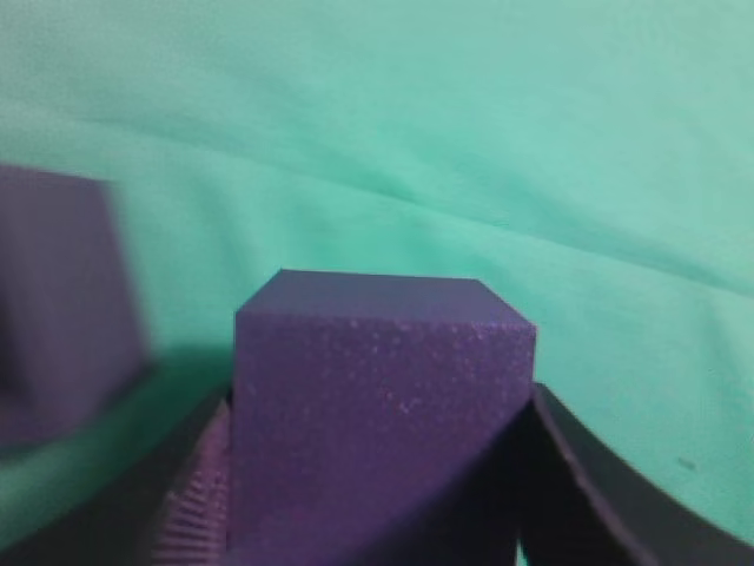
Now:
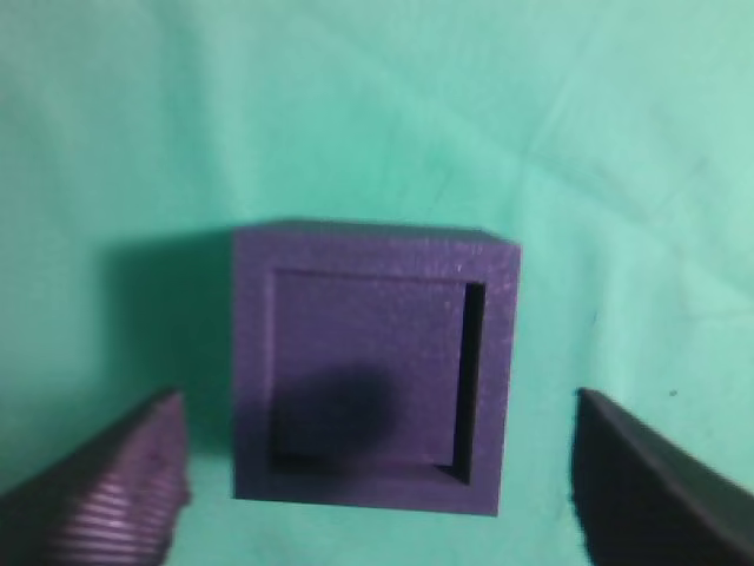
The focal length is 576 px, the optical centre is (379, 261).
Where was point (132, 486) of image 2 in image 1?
on the gripper
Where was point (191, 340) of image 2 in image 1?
out of view
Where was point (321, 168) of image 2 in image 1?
out of view
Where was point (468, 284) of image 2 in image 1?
out of view
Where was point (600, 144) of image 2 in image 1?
[192, 82]
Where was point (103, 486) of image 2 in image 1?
on the gripper
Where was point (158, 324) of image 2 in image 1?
out of view
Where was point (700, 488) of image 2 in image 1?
on the gripper
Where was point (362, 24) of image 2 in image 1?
out of view
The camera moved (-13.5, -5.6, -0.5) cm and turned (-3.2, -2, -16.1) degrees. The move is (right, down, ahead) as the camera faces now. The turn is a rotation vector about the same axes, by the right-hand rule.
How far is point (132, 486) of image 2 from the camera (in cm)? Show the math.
Match in image 1: it moves with the camera, so can't triangulate
Depth by eye ≈ 9.2 cm
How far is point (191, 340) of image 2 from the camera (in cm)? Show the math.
Match in image 1: out of view, so can't triangulate
Depth by eye ≈ 26.0 cm
